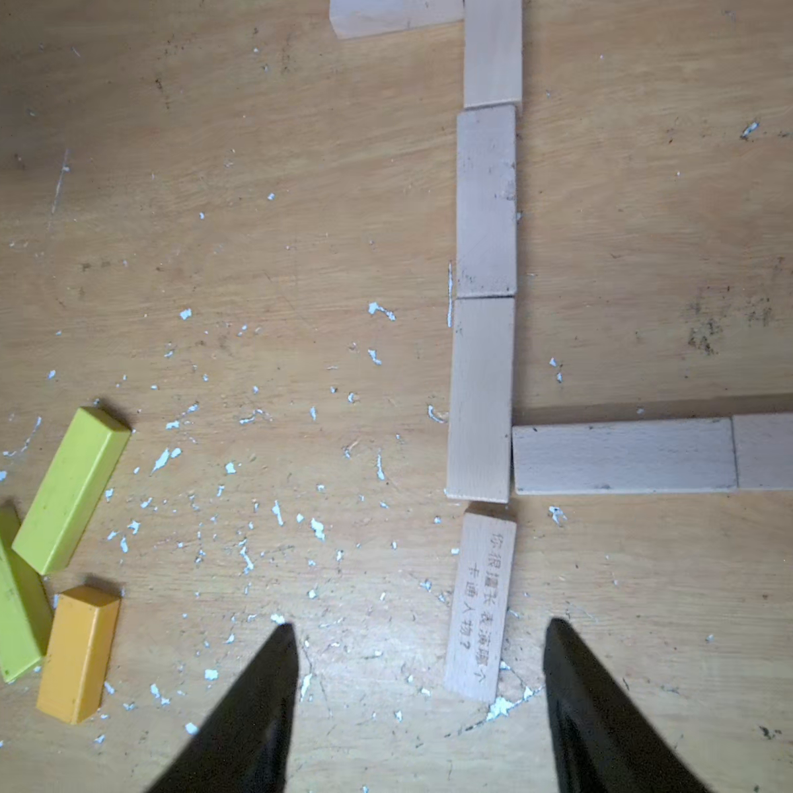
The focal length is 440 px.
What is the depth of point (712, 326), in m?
0.200
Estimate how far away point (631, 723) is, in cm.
6.7
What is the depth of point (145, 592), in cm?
25.3
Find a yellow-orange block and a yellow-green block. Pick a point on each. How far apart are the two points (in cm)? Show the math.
Yellow-orange block: at (70, 695), depth ≈ 24.1 cm
Yellow-green block: at (96, 436), depth ≈ 25.3 cm
Offset across the image ≈ 13.1 cm
Depth offset = 25.3 − 24.1 = 1.2 cm
Distance = √(offset across the image² + depth offset²) = √(13.1² + 1.2²) = 13.2 cm
